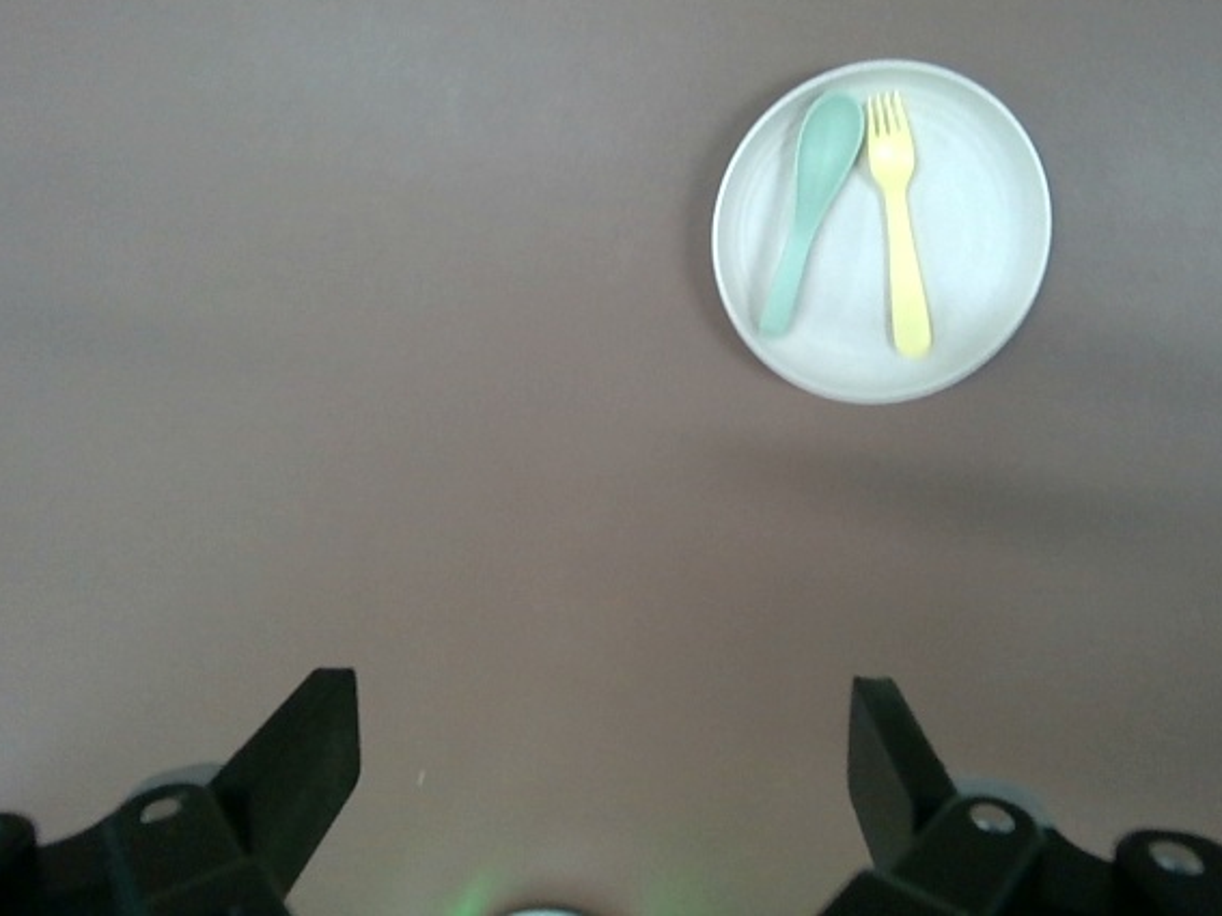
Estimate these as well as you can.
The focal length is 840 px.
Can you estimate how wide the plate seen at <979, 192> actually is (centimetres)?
Close to 20.4 cm.
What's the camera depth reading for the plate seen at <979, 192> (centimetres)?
50.8 cm.
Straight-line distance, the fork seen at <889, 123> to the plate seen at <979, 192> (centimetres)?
roughly 7.2 cm
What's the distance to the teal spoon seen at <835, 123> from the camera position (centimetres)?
It's about 49.0 cm away.
